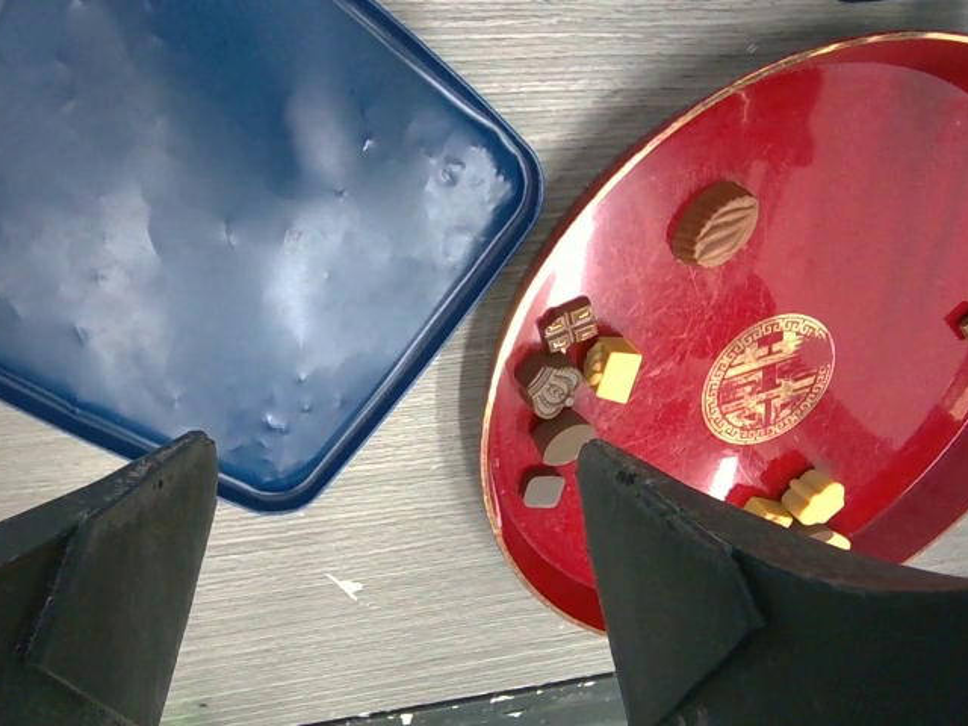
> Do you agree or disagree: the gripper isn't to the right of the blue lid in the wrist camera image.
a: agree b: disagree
b
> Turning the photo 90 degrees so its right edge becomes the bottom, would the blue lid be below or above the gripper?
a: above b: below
a
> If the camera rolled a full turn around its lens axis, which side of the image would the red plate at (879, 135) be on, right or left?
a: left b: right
b
